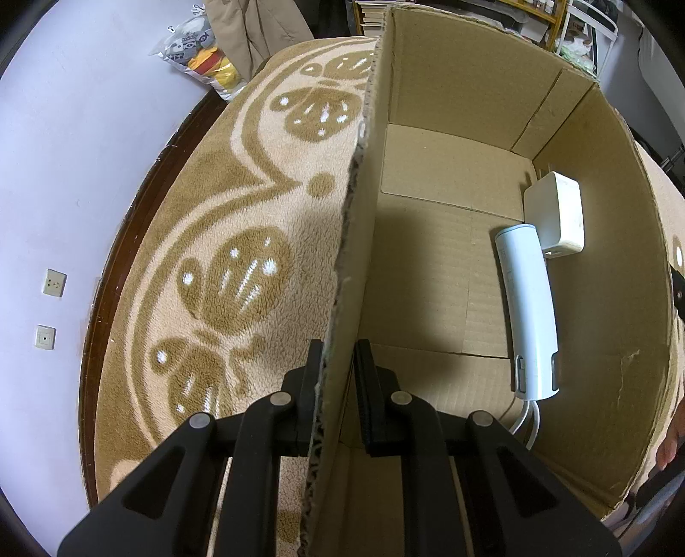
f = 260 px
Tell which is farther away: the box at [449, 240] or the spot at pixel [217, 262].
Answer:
spot at pixel [217, 262]
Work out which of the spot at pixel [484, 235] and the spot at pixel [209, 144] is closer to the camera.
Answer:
spot at pixel [484, 235]
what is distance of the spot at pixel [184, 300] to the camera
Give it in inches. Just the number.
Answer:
7.8
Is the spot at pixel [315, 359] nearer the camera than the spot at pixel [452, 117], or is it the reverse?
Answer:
spot at pixel [315, 359]
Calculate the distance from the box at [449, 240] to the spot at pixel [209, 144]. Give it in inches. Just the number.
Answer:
10.6
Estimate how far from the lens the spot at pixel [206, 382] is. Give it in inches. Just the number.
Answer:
6.9
